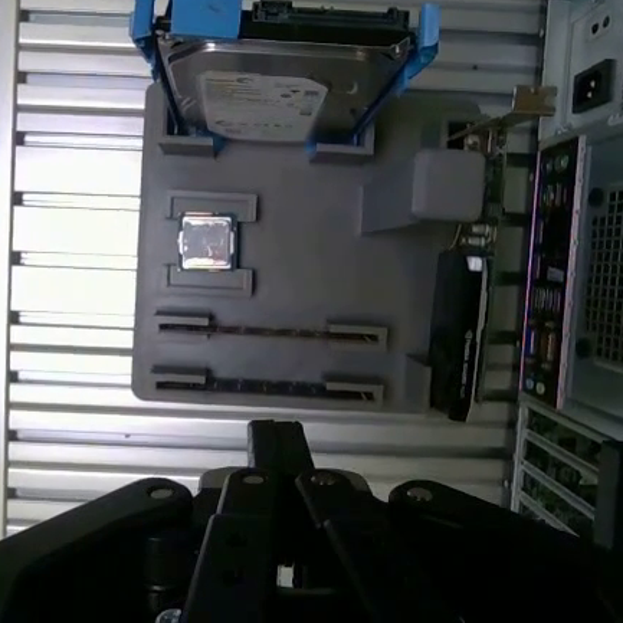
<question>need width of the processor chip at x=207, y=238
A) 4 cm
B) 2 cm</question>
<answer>A) 4 cm</answer>
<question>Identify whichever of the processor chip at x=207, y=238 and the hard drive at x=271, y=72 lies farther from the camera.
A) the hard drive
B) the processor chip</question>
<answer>B) the processor chip</answer>
